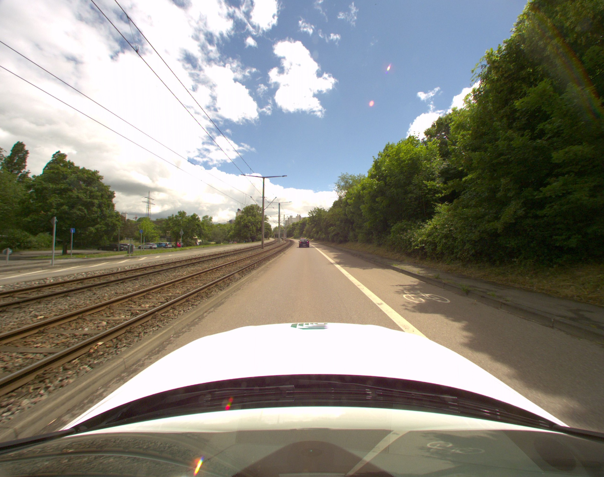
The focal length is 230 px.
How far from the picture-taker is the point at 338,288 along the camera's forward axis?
22.8 feet

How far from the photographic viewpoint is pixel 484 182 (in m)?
6.94

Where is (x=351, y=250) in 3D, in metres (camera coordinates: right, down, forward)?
(4.95, 1.45, 24.46)

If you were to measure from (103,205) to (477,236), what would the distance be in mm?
37271

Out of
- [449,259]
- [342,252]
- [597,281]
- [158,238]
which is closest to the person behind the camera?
[597,281]

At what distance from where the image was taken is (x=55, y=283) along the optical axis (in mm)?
7500

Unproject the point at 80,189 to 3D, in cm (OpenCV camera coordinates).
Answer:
(-2958, -615, 2966)

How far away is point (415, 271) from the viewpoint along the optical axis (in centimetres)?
897

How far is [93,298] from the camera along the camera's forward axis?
5.88 metres

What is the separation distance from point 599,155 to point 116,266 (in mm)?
20211

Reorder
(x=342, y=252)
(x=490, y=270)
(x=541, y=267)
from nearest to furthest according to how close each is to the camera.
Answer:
(x=541, y=267) < (x=490, y=270) < (x=342, y=252)

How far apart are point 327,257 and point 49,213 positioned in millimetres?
32151

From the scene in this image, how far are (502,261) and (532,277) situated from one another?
5.49 ft

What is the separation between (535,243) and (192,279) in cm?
1129

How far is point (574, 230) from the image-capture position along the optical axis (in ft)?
18.1

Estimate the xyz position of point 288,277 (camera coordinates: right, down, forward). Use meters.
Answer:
(-0.68, 1.56, 8.73)

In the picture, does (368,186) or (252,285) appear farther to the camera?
(368,186)

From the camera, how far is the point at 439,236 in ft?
33.5

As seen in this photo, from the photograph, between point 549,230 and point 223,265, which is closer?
point 549,230

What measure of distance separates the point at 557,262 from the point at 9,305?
13612 millimetres

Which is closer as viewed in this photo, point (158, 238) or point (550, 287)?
point (550, 287)

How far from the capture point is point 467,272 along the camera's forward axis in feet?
27.0

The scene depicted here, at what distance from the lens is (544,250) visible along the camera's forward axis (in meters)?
6.17
